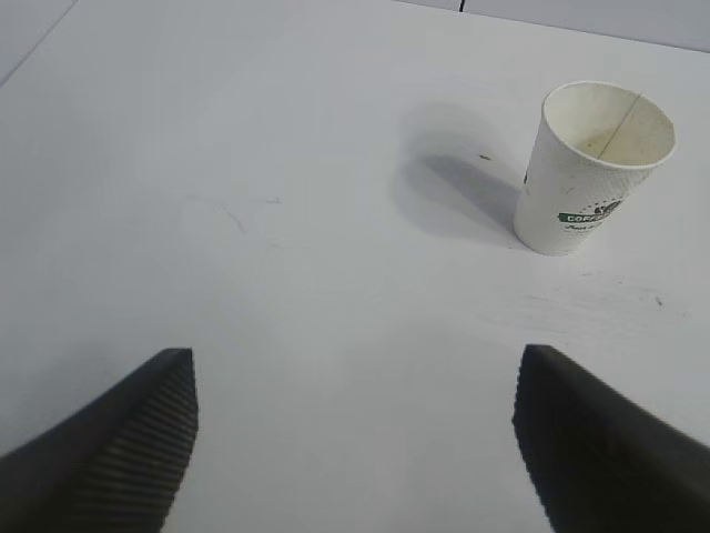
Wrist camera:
- What's the distance between the surface at 9,298 and the surface at 266,422?
- Looks like 0.202 metres.
- What is the distance between the camera and the surface at 53,314?
- 0.392 metres or so.
- Which is closer to where the photo was taken from, the surface at 447,42 or the surface at 440,241?
- The surface at 440,241 sits closer.
- What is the distance between the camera and the surface at 526,205?
- Depth: 0.431 metres.
- Determine whether the surface at 473,177 or the surface at 266,422 is closer to the camera.
- The surface at 266,422.
- Depth reading at the surface at 9,298?
- Depth: 0.397 metres.
- If you stretched a string from the surface at 53,314 straight to the surface at 447,42, how long would it be?
- Approximately 0.471 metres.
